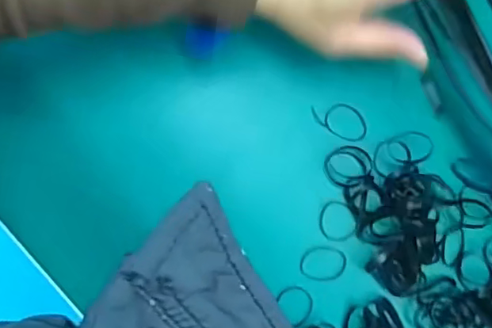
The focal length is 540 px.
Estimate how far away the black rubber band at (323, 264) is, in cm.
35.9
